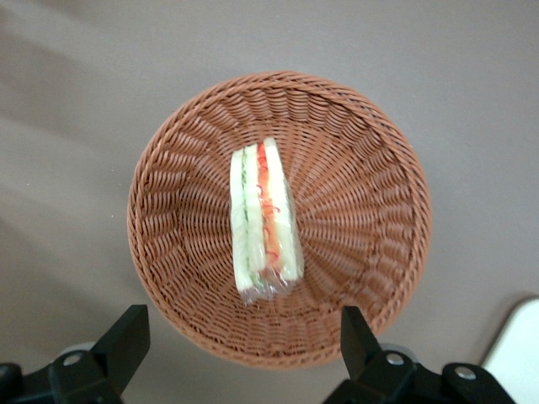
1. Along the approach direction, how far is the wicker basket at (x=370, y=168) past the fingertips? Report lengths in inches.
7.3 in.
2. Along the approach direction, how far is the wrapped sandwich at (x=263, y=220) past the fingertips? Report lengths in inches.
4.0 in.
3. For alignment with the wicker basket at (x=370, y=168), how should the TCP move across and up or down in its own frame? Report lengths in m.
Right by 0.116 m, then up by 0.061 m.
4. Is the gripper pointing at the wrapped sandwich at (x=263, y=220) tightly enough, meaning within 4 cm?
Yes.
